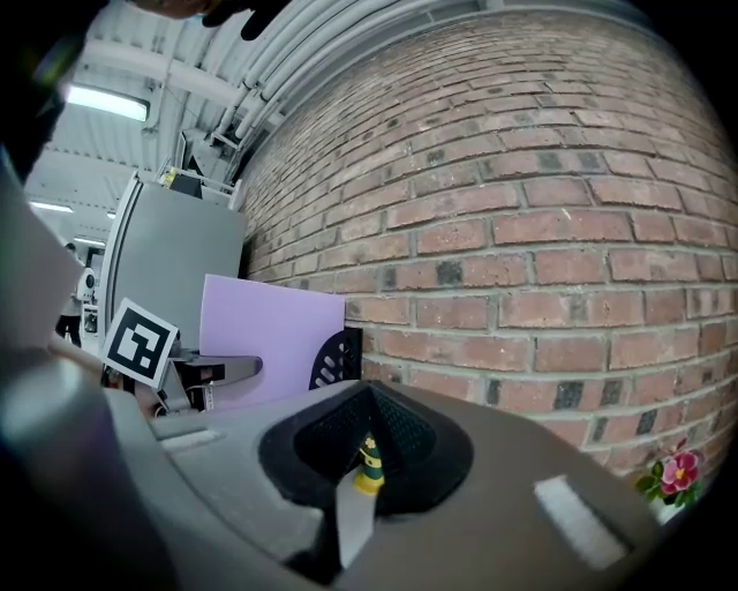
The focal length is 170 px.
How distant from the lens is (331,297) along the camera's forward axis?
0.339 m

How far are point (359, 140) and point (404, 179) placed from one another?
0.254 meters

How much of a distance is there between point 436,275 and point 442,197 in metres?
0.140

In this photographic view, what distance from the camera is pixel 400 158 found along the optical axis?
326 millimetres

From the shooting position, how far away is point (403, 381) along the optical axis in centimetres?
27.9

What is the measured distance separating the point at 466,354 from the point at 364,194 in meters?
0.383

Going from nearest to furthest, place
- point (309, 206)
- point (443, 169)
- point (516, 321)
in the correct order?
point (516, 321) < point (443, 169) < point (309, 206)

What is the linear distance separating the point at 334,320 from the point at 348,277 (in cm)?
9.6

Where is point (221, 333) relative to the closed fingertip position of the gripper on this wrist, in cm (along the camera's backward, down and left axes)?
(-7.9, -0.1, 18.6)

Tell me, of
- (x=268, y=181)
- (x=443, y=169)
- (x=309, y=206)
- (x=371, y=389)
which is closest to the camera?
(x=371, y=389)

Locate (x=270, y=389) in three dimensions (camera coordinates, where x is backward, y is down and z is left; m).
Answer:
(-0.227, 0.148, 0.152)

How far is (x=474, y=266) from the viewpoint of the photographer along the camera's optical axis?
235mm

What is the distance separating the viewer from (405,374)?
278 mm

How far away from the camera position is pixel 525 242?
194 mm

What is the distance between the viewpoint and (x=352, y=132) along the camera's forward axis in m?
0.437

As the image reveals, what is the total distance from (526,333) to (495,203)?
0.197 meters

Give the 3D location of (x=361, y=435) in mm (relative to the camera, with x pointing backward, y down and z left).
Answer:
(-85, 83, 4)

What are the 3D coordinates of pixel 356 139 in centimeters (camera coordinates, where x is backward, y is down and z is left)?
(-41.8, -45.9, 3.6)

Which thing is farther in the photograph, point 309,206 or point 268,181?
point 268,181

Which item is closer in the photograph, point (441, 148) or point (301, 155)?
point (441, 148)

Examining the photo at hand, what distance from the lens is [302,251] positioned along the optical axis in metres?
0.486

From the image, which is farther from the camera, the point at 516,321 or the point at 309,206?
the point at 309,206

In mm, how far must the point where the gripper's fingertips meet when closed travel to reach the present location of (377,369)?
223

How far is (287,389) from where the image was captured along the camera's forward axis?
248 millimetres

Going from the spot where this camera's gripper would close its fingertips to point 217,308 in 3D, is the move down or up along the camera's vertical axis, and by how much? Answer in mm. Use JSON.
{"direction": "up", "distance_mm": 33}

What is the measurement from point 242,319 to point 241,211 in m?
1.350

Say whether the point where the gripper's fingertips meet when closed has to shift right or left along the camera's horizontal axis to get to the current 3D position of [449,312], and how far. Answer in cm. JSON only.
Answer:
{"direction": "right", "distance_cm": 12.9}
